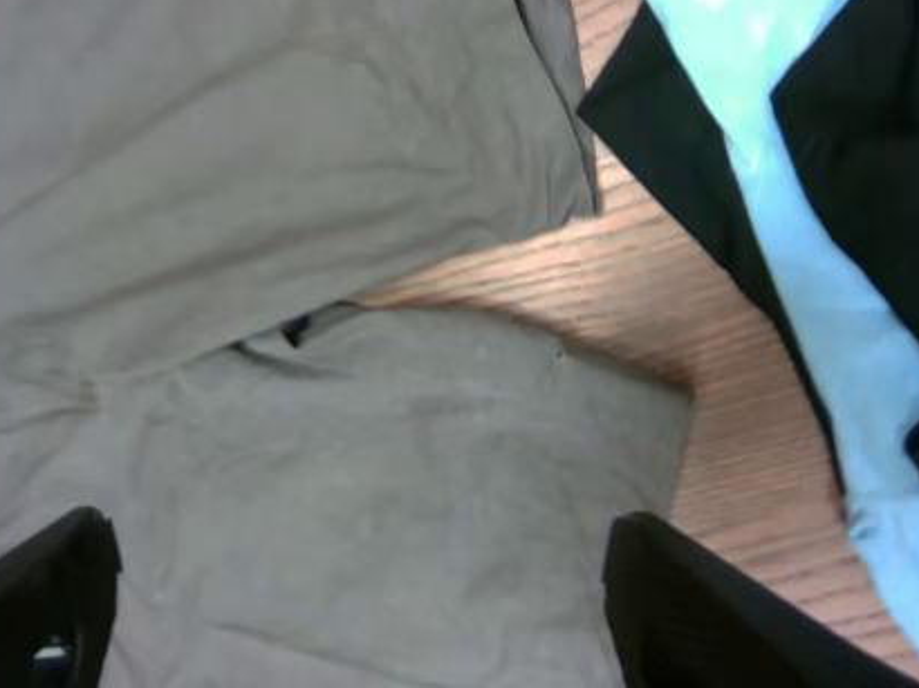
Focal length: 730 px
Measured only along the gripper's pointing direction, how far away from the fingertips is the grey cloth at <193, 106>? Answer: Around 317 millimetres forward.
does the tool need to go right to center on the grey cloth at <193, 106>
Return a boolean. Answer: False
